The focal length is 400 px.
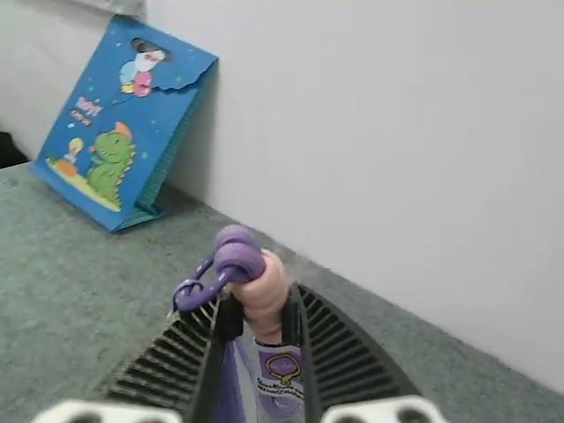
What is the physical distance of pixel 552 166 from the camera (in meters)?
0.359

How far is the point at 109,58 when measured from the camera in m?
0.572

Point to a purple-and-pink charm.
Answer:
[248, 269]

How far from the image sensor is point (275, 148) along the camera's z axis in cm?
51.7

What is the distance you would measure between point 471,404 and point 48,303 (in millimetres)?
436

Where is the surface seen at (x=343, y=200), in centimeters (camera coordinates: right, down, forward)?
(6.5, -1.5, 48.9)

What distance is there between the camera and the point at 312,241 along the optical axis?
1.758ft

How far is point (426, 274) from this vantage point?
0.461 meters

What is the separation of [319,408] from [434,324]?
0.445 meters

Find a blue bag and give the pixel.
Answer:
(119, 123)

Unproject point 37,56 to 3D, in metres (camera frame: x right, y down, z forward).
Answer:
(-0.478, -0.294, 0.751)

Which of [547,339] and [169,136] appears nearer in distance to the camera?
[547,339]

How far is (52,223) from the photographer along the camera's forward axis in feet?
1.684

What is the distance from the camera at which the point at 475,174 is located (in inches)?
15.59

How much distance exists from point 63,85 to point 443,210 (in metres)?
0.696

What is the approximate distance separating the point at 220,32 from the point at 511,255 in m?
0.427

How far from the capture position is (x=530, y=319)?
0.415 meters

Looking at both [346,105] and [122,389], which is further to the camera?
[346,105]

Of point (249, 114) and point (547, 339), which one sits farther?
point (249, 114)
